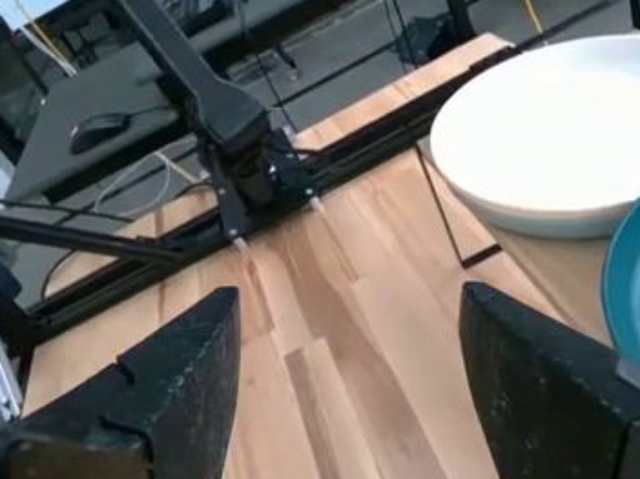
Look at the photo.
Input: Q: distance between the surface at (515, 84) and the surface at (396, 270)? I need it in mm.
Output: 229 mm
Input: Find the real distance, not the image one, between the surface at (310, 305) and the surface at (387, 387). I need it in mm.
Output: 142 mm
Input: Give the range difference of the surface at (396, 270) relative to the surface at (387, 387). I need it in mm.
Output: 100 mm
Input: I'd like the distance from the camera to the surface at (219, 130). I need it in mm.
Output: 651 mm
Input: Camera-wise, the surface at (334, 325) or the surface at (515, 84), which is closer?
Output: the surface at (515, 84)
